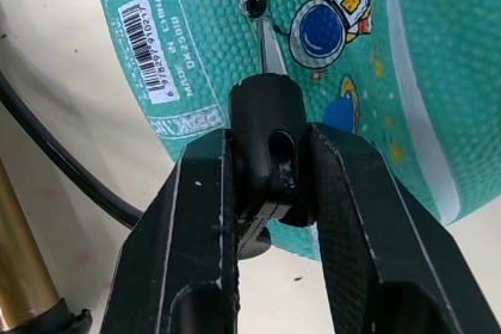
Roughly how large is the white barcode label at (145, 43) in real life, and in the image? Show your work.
Real size ≈ 3.1 cm
Opposite edges: (132, 1), (164, 103)
Size in pixels = √((164 − 132)² + (103 − 1)²) = 107 px
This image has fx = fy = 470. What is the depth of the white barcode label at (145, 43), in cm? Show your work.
Depth = focal length × real size ÷ size in pixels = 470 × 3.1 ÷ 107 = 13.6 cm
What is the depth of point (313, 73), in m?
0.128
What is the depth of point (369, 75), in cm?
12.2
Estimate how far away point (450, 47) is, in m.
0.101
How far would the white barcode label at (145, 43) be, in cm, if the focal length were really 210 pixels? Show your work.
Depth = focal length × real size ÷ size in pixels = 210 × 3.1 ÷ 107 = 6.1 cm
